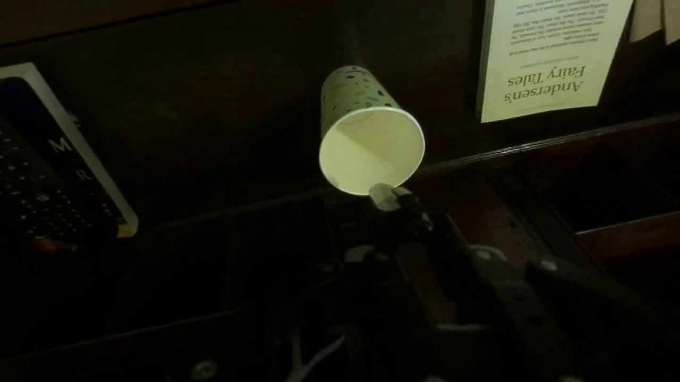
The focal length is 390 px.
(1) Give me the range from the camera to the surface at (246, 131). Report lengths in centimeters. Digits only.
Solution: 40.7
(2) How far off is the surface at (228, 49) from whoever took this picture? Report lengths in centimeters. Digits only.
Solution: 35.1
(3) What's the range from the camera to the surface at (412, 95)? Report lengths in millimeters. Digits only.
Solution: 409
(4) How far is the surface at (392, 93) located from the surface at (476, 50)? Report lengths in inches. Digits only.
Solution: 3.6
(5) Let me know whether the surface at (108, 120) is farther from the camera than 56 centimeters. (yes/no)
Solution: No.
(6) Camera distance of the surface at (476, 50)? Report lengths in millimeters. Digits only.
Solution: 388
